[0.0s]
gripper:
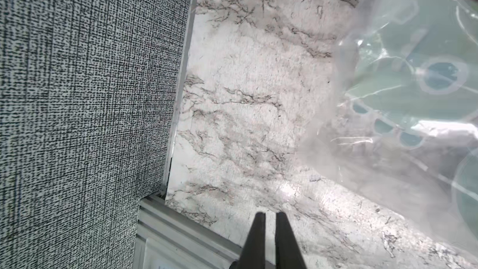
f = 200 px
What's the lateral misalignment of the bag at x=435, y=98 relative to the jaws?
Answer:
right 19.1cm
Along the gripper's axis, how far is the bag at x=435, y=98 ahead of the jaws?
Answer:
14.1cm
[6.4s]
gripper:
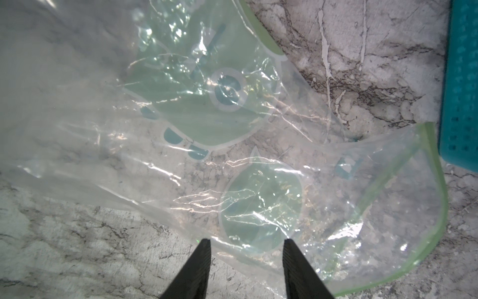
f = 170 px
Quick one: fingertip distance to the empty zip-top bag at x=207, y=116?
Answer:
13.4cm
